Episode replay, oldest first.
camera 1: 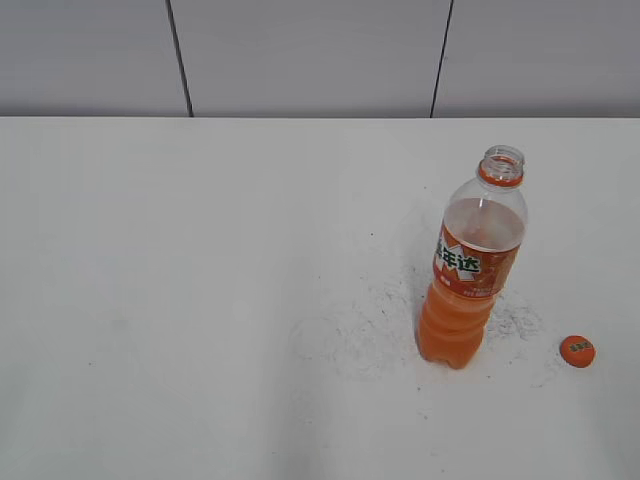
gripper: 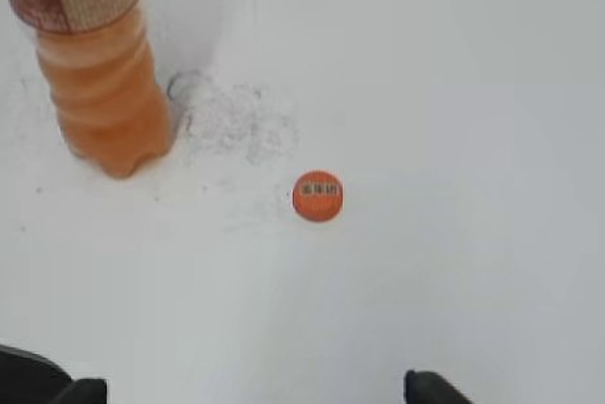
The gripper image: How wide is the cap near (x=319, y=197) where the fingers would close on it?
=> 2.9 cm.
